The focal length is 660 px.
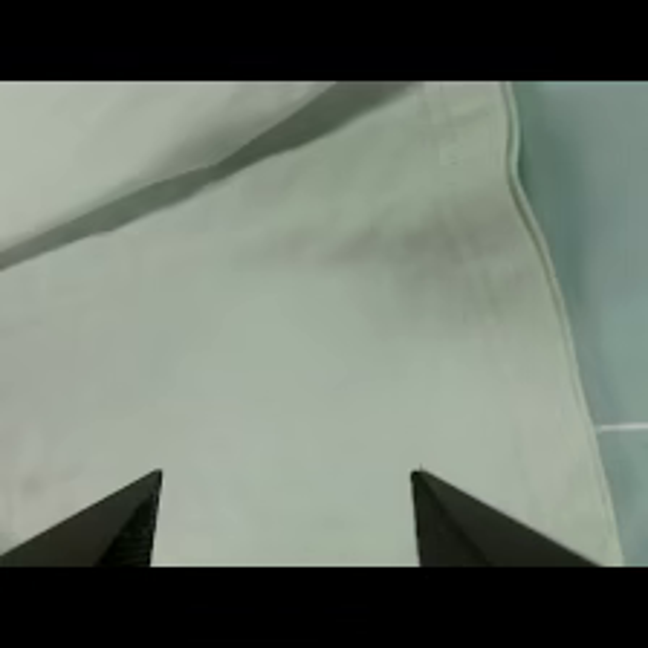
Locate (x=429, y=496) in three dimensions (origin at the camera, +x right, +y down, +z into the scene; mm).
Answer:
(40, 36, 177)

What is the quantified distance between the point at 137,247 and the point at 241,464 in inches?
4.03

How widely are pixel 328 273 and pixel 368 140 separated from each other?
46mm

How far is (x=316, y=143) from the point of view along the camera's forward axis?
0.700 ft

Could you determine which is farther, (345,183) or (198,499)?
(198,499)

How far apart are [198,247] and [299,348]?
5.7cm

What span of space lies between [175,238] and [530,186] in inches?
5.46

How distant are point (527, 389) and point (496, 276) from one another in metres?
0.036

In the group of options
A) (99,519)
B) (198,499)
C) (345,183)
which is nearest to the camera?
(99,519)

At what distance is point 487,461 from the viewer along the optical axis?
21.6 cm

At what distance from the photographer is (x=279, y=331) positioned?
0.248 metres

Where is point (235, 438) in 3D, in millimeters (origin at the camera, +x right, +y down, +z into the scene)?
(-19, 33, 282)

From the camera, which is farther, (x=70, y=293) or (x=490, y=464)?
(x=70, y=293)

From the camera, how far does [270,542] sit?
29.1 cm

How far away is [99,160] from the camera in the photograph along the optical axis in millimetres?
276

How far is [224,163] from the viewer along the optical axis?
0.781 ft

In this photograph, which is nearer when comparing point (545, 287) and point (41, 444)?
point (545, 287)

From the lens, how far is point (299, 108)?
213 mm

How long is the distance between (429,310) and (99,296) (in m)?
0.162

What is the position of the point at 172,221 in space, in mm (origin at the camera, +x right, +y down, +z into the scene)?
(-43, -55, 262)

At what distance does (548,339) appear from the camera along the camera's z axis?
19.0cm

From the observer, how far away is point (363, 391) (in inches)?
9.26

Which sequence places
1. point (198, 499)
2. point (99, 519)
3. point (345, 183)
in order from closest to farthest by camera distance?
point (99, 519), point (345, 183), point (198, 499)
